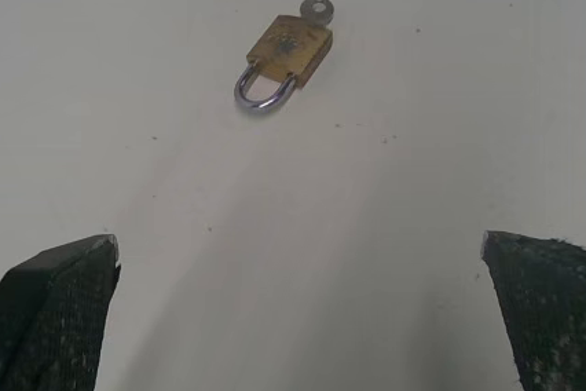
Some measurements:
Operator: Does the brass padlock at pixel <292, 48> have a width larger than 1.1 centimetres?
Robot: yes
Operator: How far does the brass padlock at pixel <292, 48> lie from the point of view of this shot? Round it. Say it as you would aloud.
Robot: nineteen centimetres
